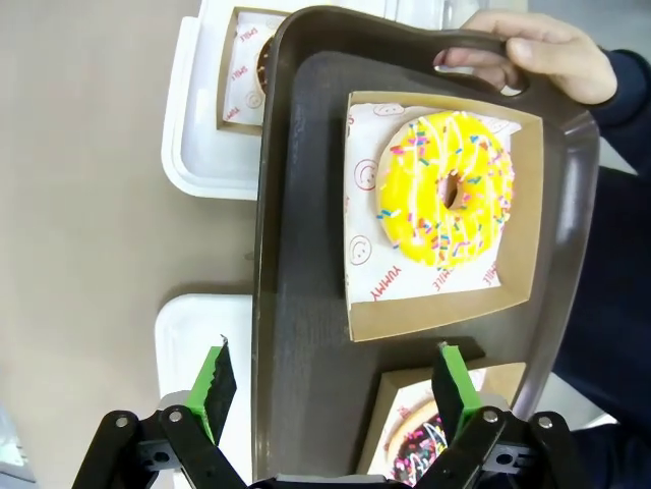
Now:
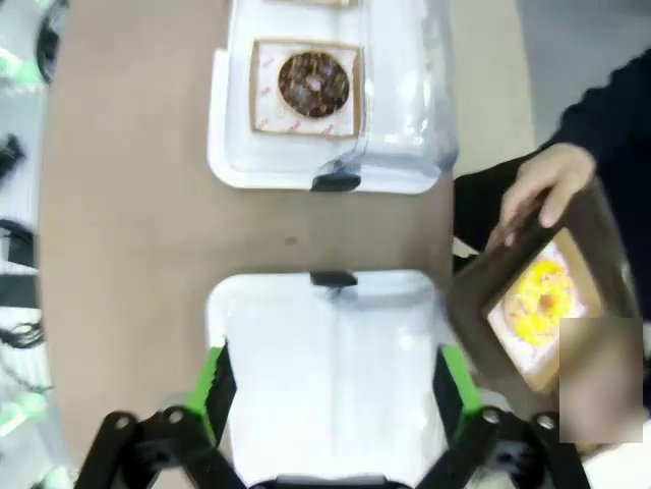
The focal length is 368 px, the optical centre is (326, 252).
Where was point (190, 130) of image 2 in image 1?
[142, 116]
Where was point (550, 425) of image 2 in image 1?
on the gripper
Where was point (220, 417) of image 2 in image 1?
on the gripper
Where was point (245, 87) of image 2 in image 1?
[215, 65]
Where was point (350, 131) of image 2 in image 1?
hidden
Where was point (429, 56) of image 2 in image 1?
hidden
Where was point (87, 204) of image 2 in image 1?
[21, 199]
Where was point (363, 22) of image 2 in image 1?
out of view
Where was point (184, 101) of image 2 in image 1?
[137, 76]
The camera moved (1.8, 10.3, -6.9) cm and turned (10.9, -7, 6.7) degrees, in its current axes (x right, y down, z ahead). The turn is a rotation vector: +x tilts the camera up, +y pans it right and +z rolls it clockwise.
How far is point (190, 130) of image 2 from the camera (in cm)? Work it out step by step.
Same point in image 1: (142, 116)
Lens distortion: too large to triangulate
Estimated depth: about 43.2 cm
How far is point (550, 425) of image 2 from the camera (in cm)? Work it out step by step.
Same point in image 1: it moves with the camera, so can't triangulate
Estimated depth: about 8.9 cm
